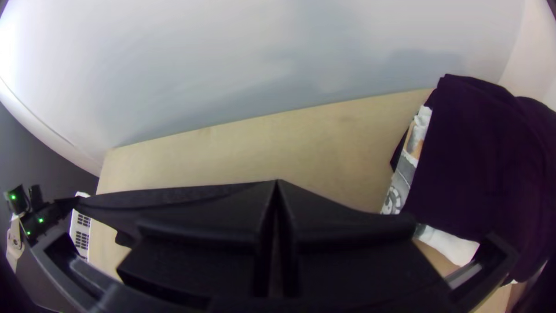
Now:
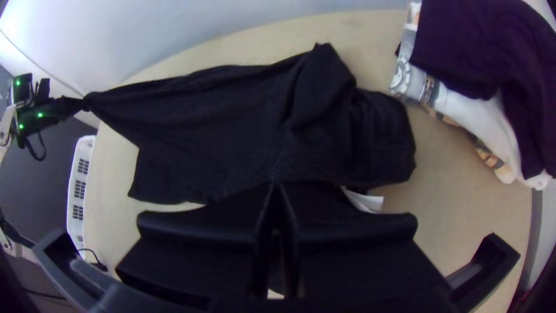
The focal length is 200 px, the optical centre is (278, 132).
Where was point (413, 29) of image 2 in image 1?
[412, 163]
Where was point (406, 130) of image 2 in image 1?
hidden
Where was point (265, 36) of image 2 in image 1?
[251, 135]
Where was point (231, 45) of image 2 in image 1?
[216, 140]
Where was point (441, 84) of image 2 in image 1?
[429, 222]
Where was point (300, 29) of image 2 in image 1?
[287, 128]
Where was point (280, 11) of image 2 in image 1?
[265, 97]
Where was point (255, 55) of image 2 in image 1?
[241, 160]
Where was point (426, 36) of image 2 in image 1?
[423, 191]
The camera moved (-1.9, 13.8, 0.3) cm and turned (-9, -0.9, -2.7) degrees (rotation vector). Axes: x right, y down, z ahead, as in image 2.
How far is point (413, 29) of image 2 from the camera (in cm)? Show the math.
Match in image 1: (412, 163)
Lens distortion: too large to triangulate
Depth by eye: about 17.6 cm
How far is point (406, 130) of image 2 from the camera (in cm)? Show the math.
Match in image 1: hidden, so can't triangulate
Depth by eye: about 20.3 cm
